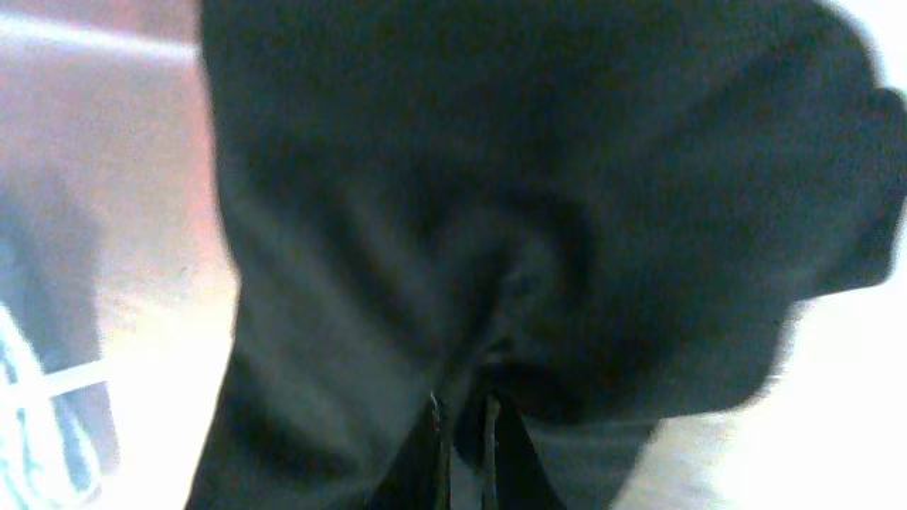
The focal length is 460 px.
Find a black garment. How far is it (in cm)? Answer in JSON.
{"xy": [468, 255], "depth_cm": 15.7}
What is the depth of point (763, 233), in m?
0.12
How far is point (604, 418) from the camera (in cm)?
14.6
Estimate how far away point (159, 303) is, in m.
0.22
